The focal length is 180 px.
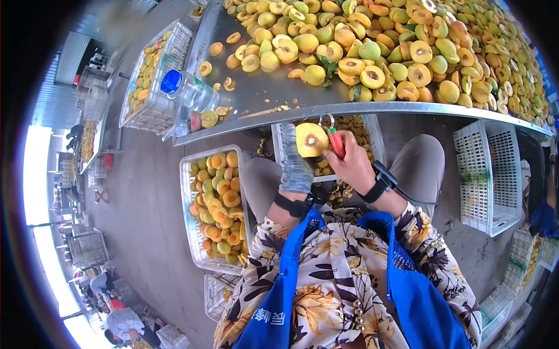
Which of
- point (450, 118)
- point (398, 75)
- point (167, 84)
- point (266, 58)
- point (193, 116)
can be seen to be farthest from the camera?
point (450, 118)

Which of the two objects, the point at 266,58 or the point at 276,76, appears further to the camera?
the point at 276,76

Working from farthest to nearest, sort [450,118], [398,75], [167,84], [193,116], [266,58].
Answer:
[450,118] → [193,116] → [266,58] → [398,75] → [167,84]

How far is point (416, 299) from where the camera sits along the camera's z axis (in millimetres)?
145

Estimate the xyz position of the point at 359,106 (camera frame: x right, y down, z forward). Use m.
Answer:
(0.142, -0.168, 0.364)

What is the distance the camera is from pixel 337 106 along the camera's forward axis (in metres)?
0.374

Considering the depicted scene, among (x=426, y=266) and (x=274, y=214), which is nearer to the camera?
(x=426, y=266)

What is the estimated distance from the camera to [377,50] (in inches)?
13.08

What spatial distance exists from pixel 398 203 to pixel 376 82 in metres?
0.285

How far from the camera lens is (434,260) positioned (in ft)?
0.708

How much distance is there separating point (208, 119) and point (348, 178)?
1.449 ft

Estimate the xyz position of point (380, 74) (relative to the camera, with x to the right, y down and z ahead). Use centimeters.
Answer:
(20.7, -26.1, 34.7)

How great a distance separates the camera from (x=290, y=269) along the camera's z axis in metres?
0.213

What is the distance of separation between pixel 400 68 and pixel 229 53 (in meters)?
0.591

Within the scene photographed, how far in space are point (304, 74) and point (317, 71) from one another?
0.041 m

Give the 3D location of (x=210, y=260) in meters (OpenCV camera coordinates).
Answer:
(-0.417, 0.392, 0.734)

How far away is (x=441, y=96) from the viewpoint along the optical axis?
32.6 centimetres

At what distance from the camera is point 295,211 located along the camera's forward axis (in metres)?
0.343

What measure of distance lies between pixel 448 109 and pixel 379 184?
12.51 inches

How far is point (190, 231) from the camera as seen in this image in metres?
0.701

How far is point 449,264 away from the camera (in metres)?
0.189

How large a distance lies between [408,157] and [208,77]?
719 mm
